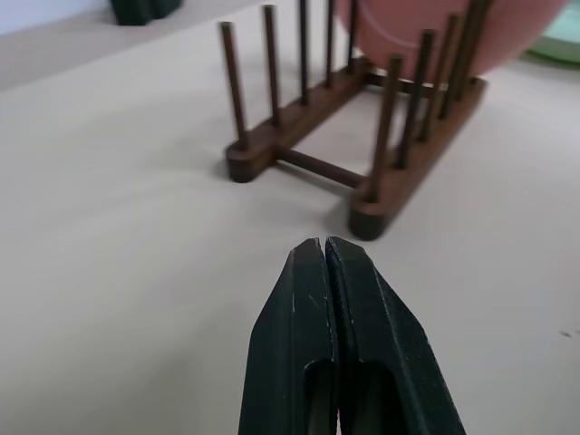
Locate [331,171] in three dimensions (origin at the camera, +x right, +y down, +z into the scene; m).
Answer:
(0.027, -0.030, 0.231)

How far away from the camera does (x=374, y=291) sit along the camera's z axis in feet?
0.23

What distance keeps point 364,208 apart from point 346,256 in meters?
0.12

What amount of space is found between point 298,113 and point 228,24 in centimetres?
9.6

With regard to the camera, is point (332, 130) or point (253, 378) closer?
point (253, 378)

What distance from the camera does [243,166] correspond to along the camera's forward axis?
236 millimetres

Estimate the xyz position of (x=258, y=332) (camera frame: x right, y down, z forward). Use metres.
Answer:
(-0.006, 0.021, 0.068)

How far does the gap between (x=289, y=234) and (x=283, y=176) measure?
0.183 feet

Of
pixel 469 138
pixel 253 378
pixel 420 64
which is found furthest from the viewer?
pixel 469 138

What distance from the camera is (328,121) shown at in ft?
0.98

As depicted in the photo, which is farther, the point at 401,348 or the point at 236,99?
the point at 236,99

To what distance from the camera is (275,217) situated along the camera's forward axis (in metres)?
0.22

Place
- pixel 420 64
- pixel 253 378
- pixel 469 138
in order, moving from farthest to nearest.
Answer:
1. pixel 469 138
2. pixel 420 64
3. pixel 253 378

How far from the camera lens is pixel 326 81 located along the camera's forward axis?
302mm

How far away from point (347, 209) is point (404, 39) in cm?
17.9

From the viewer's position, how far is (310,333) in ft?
0.20

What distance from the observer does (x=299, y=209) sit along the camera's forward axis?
8.73 inches

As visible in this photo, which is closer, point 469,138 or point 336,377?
point 336,377

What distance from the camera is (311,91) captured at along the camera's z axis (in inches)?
11.83

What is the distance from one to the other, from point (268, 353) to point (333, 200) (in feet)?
0.56

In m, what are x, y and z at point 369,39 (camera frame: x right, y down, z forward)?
(0.069, -0.154, 0.309)

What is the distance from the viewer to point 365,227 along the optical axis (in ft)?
0.65

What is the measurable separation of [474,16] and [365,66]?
127 mm
